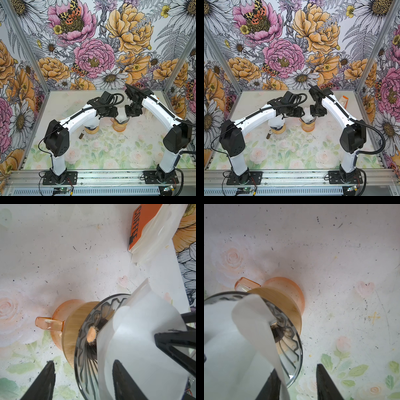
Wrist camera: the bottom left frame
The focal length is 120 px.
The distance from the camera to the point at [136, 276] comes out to 0.367 m.
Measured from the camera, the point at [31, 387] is 0.065 m away.
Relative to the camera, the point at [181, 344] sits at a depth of 0.109 m.
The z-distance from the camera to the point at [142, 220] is 0.320 m.
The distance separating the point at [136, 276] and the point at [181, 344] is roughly 0.282 m.
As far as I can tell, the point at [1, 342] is 0.190 m from the camera.
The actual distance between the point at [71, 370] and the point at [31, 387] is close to 0.211 m.
